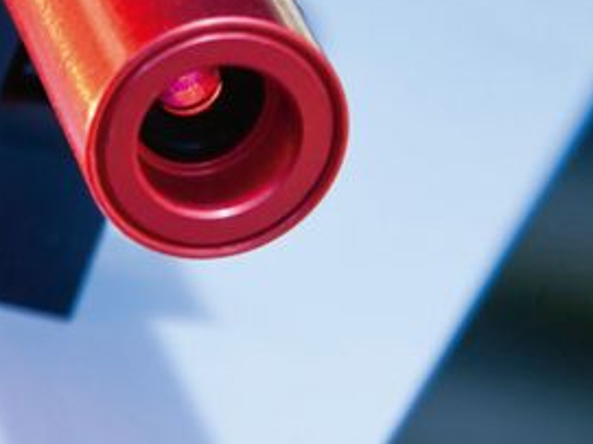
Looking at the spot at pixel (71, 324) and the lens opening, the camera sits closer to the lens opening.
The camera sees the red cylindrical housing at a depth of 233 mm.
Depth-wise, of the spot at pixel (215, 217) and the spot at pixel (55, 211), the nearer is the spot at pixel (215, 217).
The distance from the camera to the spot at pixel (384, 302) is 314 mm.
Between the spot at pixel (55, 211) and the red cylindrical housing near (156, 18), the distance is 62 mm.
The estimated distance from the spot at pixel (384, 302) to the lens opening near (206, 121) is 70 mm.
